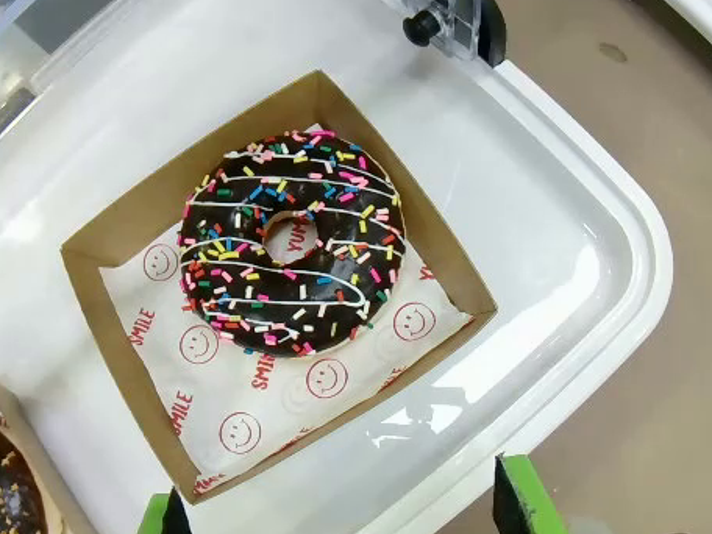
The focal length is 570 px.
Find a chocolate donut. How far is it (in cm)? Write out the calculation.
Pixel: (299, 306)
Edges: (180, 248), (403, 239)
Size in pixels = sqrt((403 - 180)^2 + (248 - 239)^2) = 223 px
Physical size ≈ 8.9 cm
Distance = focal length * physical size / size in pixels = 570 * 8.9 / 223 = 22.7 cm
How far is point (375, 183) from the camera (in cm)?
21.4
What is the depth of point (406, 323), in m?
0.241
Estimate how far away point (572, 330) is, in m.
0.222
